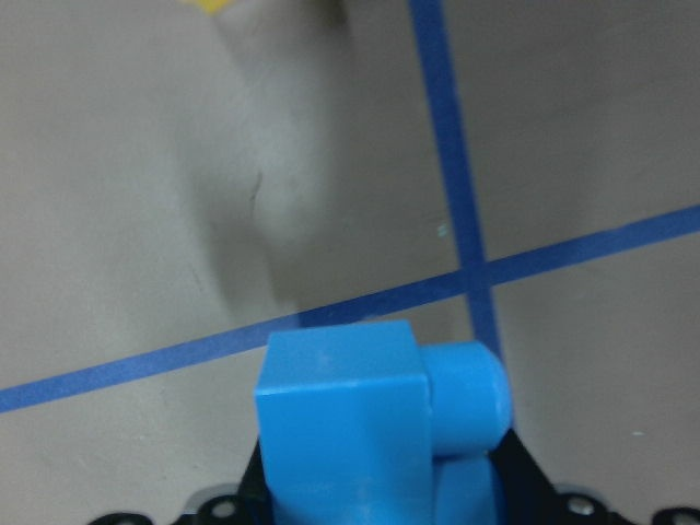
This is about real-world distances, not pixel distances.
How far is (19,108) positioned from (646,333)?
254mm

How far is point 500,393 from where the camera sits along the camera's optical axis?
0.406ft

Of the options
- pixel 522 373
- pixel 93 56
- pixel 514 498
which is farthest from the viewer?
pixel 522 373

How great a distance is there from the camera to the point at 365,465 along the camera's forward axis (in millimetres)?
113

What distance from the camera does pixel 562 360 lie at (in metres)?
0.21

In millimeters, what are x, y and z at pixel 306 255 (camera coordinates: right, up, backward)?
(-19, 2, -196)

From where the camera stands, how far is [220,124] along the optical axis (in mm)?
179

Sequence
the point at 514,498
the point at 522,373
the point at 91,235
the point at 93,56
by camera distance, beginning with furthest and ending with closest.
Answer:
the point at 522,373, the point at 91,235, the point at 93,56, the point at 514,498

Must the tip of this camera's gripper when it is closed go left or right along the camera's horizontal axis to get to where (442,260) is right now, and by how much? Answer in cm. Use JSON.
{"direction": "right", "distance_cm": 2.2}

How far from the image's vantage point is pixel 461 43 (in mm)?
171

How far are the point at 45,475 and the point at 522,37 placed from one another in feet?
0.88

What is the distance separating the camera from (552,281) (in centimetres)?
20.0

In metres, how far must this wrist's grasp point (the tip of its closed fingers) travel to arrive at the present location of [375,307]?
0.06

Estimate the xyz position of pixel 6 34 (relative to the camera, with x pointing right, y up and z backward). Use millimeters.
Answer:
(-116, 76, -167)

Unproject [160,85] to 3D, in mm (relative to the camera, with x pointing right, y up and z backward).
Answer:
(-67, 60, -174)

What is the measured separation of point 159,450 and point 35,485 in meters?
0.06

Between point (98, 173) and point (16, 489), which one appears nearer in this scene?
point (98, 173)

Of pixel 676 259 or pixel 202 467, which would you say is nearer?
pixel 676 259

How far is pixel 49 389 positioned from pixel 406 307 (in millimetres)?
153

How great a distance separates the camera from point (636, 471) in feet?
0.77

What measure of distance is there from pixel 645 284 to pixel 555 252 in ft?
0.14

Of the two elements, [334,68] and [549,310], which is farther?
[549,310]

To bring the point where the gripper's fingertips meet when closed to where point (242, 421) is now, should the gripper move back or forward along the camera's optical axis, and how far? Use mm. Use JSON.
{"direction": "forward", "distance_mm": 60}

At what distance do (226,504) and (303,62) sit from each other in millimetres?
137

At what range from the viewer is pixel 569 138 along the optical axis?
18.2 centimetres

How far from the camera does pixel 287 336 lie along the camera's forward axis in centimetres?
13.5

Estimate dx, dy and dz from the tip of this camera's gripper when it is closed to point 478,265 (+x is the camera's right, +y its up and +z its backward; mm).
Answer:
(36, 57, -37)
